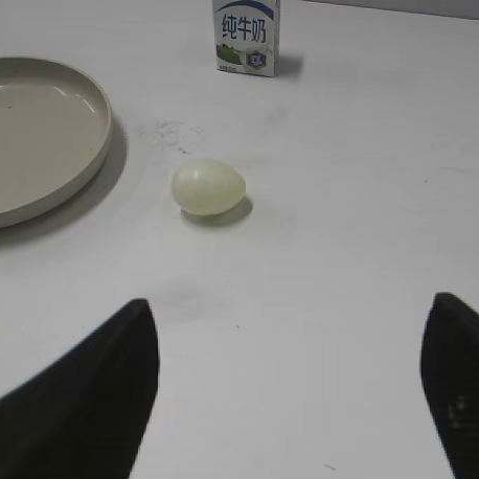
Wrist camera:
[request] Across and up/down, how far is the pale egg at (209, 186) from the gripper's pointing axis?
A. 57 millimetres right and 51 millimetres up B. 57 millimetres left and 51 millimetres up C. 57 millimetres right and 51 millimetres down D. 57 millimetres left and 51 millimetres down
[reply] D
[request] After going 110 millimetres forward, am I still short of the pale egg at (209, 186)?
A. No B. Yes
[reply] B
